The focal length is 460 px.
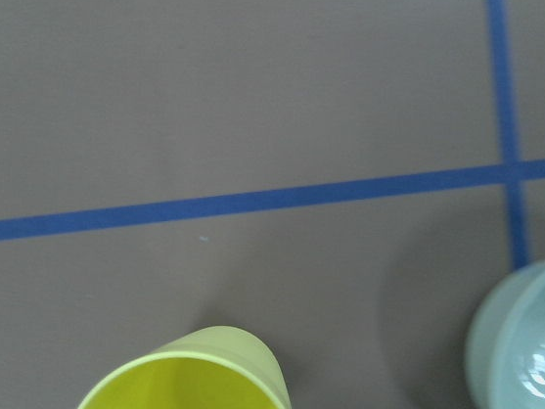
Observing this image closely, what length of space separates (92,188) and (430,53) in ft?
0.599

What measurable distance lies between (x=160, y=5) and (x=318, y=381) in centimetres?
20.3

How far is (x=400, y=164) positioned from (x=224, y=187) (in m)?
0.089

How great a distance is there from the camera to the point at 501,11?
0.782 feet

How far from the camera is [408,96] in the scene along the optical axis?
9.14 inches

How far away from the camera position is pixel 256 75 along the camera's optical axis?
0.228m

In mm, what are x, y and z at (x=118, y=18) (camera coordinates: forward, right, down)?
(226, -77, -93)

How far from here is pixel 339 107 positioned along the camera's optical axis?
230mm

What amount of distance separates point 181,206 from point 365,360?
0.118 m

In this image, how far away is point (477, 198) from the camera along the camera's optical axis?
0.232 m

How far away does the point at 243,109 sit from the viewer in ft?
0.745

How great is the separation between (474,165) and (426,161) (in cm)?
2.5

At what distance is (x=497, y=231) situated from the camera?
0.763 ft

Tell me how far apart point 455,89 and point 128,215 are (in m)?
0.176

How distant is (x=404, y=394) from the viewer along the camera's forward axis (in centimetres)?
22.6

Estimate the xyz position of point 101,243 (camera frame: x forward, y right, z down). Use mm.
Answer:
(221, -84, 19)

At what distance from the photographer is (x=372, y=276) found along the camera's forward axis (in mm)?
227

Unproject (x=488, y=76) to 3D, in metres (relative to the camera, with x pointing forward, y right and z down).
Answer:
(0.235, 0.110, -0.065)
